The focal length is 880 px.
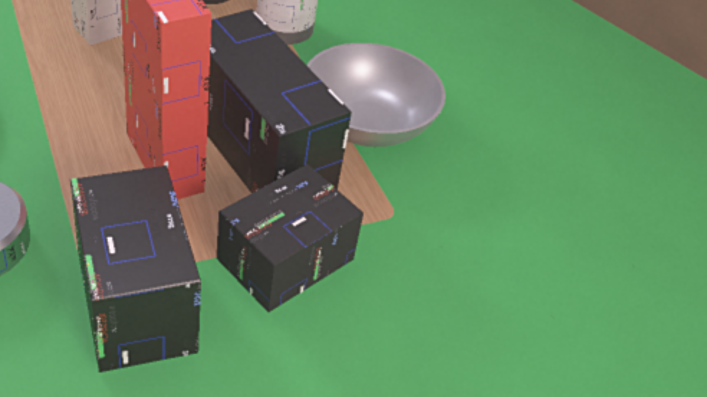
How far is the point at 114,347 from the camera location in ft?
1.896

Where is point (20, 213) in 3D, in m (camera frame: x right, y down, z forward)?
(-0.249, 0.012, 0.636)

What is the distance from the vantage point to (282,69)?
71.0cm

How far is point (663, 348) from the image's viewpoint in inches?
26.95

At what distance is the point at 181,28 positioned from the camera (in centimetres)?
59.5

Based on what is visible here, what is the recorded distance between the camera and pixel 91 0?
2.652ft

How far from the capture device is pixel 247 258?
63.7 cm

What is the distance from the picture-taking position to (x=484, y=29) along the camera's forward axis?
954mm

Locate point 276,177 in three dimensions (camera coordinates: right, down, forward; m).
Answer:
(-0.060, -0.016, 0.685)

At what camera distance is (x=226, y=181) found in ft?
2.423

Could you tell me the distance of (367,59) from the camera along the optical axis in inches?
32.94

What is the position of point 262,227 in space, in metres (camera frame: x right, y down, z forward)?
(-0.066, 0.021, 0.633)
